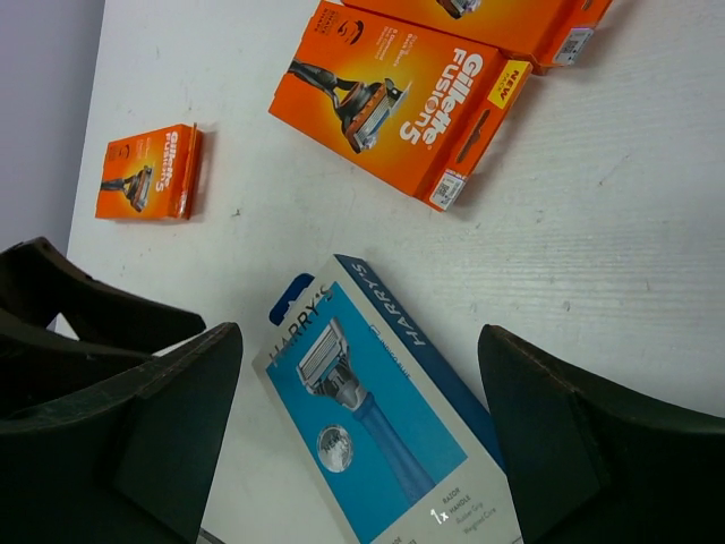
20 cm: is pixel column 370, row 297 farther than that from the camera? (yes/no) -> Yes
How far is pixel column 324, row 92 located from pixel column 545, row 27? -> 16.0 cm
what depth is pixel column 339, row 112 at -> 32.6 cm
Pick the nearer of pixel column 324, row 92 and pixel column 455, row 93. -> Pixel column 455, row 93
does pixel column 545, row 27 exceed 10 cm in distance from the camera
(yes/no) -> Yes
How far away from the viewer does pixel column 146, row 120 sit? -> 56.0 cm
